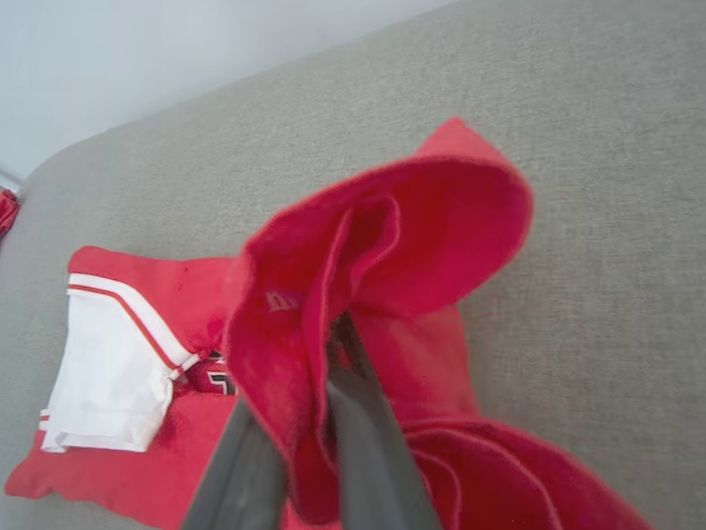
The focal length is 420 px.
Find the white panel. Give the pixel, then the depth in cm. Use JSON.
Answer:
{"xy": [110, 383], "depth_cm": 24.9}

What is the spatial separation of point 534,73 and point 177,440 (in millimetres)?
280

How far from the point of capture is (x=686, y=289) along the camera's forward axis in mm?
156

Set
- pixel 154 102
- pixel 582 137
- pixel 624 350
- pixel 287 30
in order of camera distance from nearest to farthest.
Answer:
pixel 624 350
pixel 582 137
pixel 287 30
pixel 154 102

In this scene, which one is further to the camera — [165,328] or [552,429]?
[165,328]

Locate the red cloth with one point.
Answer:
[328,305]

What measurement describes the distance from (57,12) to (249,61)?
264mm

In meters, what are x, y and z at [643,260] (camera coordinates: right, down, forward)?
(0.111, -0.002, 0.166)

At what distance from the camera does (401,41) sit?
31.7cm

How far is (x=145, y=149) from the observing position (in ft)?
1.385

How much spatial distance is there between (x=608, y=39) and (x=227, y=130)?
269mm

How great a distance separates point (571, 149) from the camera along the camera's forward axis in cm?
20.2

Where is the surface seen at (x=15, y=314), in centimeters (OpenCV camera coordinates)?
(-33.2, 4.8, 38.5)

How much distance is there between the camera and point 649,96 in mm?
199

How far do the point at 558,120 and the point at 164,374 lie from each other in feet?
0.817

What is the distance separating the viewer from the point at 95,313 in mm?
274

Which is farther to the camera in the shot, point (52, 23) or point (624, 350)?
point (52, 23)

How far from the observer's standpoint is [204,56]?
56.2cm

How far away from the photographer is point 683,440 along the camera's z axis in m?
0.136
